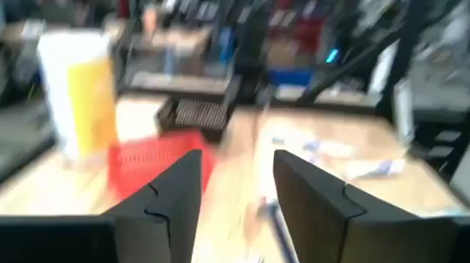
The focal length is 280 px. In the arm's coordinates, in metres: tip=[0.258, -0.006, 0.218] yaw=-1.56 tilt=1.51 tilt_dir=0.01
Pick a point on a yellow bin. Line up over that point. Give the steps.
Yellow bin: pixel (72, 49)
Spot straight below the gripper: below the image
Gap right in the image ~ -0.226 m
Gap up in the image ~ 0.332 m
Image right, in the arm's axes = (cos(yaw), sin(yaw)) = (cos(-1.56), sin(-1.56)) = (0.011, -1.000)
Image up, in the arm's axes = (-sin(yaw), cos(yaw)) = (1.000, 0.011)
Move = gap right * image right + gap up * image up = -0.226 * (0.011, -1.000) + 0.332 * (1.000, 0.011) = (0.330, 0.230) m
Target = tip + move = (0.258, -0.006) + (0.330, 0.230) = (0.588, 0.224) m
Distance to move = sqrt(0.330**2 + 0.230**2) = 0.402 m
Lined up to begin with (within 0.02 m)? 0.402 >= 0.02, so no
